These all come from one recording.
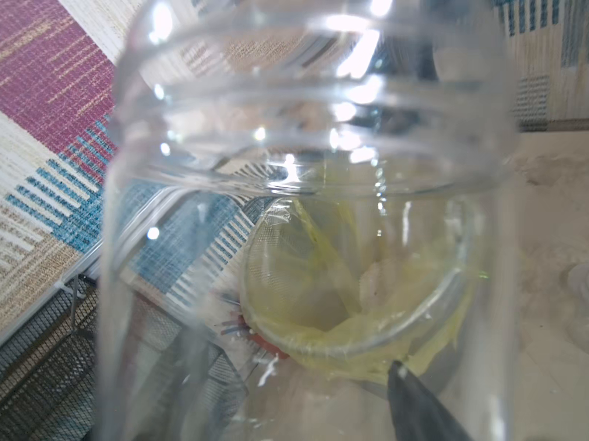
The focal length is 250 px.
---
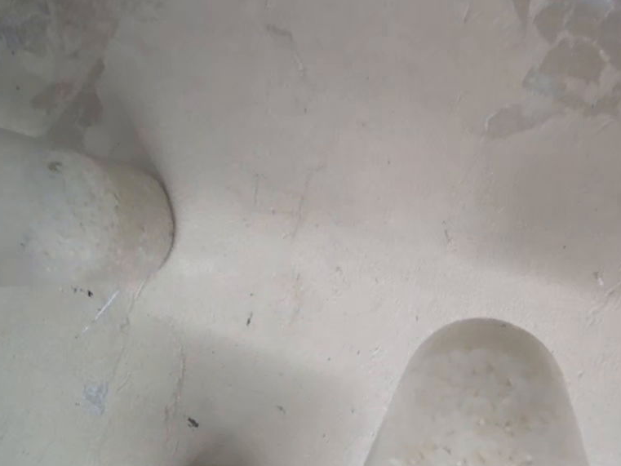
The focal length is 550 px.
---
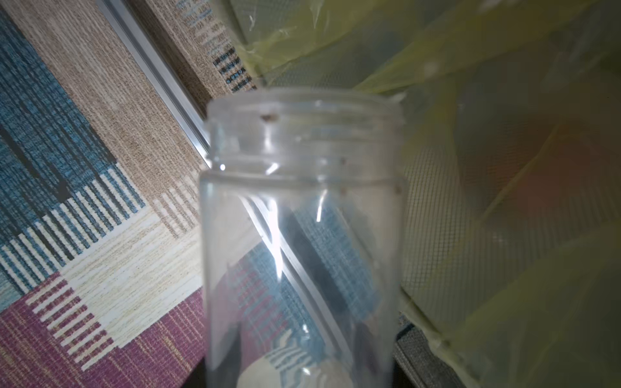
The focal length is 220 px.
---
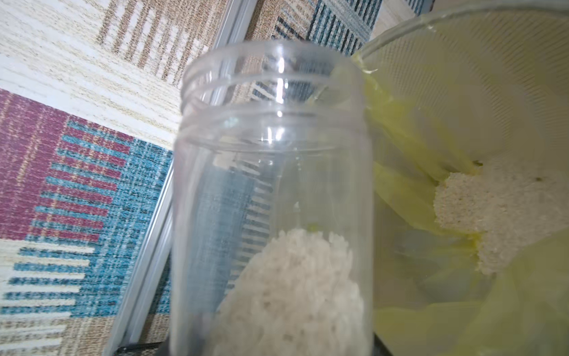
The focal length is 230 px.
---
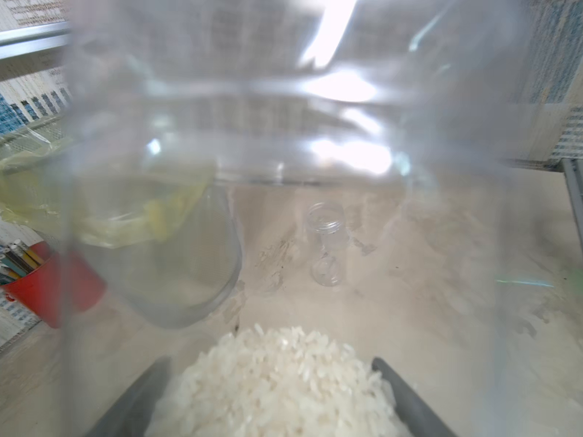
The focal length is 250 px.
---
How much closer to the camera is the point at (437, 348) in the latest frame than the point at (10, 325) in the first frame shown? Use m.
0.053 meters

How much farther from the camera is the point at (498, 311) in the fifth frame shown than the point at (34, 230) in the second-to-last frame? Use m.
0.091 meters

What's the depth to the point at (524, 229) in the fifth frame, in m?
0.412 meters

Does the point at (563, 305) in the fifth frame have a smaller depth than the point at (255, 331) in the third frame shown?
Nope

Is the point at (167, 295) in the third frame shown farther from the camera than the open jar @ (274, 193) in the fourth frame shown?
Yep

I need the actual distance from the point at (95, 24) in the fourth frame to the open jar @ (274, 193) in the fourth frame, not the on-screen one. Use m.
0.313 meters

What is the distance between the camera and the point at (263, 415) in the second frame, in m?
0.316 meters

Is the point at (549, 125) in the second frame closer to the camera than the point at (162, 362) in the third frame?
Yep

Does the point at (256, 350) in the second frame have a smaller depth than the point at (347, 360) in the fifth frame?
Nope

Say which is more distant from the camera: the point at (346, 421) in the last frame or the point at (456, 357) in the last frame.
The point at (456, 357) in the last frame

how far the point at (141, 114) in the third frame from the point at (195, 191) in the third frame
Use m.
0.119 meters

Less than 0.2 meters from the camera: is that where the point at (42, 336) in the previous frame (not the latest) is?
Nope

